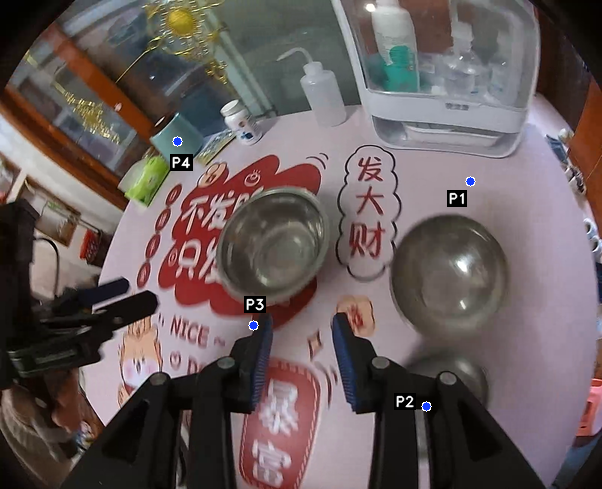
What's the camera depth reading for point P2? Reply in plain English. Depth: 6.1 cm.
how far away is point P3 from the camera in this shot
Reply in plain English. 28.8 cm from the camera.
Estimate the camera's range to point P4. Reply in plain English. Roughly 45.7 cm from the viewpoint.
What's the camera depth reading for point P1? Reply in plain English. The depth is 25.1 cm.
